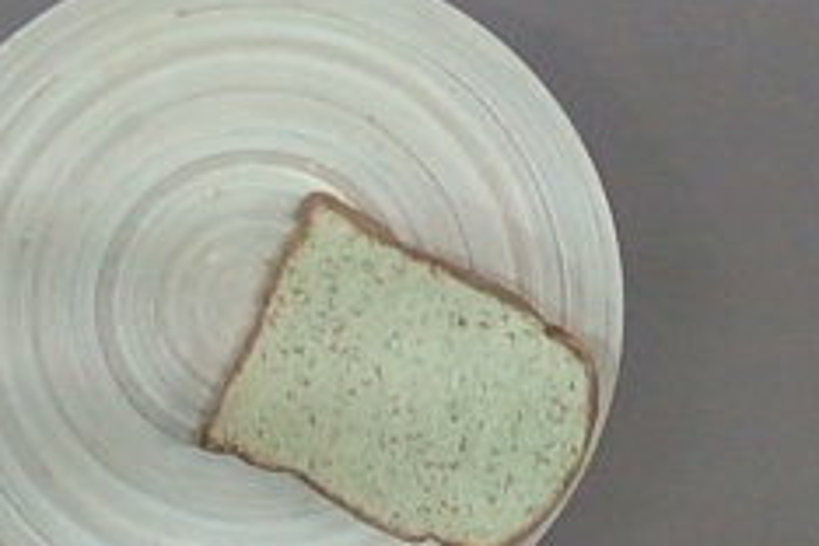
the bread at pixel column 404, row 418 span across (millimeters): 140
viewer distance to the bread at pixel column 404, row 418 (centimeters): 54.8
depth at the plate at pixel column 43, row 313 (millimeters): 565
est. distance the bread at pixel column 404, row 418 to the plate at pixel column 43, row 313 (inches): 6.1
